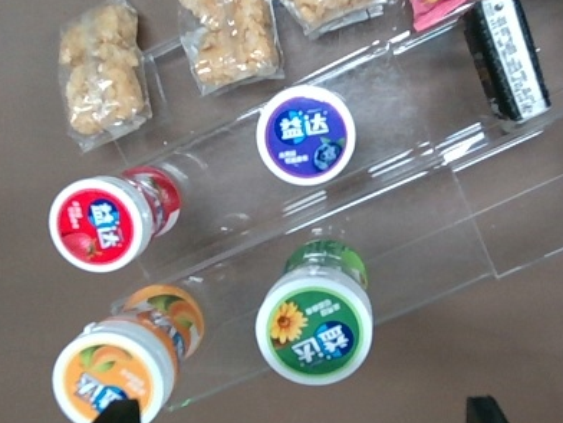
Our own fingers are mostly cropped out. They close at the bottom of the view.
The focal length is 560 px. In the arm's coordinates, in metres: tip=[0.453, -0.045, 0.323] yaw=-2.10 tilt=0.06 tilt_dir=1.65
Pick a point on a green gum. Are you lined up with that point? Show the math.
Green gum: pixel (316, 324)
Where the gripper would land: (334, 292)
Gap right in the picture ≈ -0.008 m
Gap up in the picture ≈ -0.015 m
Picture right, in the arm's axes = (cos(yaw), sin(yaw)) = (cos(-2.10), sin(-2.10)) = (-0.505, -0.863)
Picture up, in the arm's axes = (-sin(yaw), cos(yaw)) = (0.863, -0.505)
Move = gap right · picture right + gap up · picture up = -0.008 · (-0.505, -0.863) + (-0.015) · (0.863, -0.505) = (-0.009, 0.014) m
Target = tip + move = (0.453, -0.045) + (-0.009, 0.014) = (0.444, -0.031) m
Distance to move = √((-0.009)² + 0.014²) = 0.017 m
Lined up (within 0.02 m)? 0.017 < 0.02, so yes
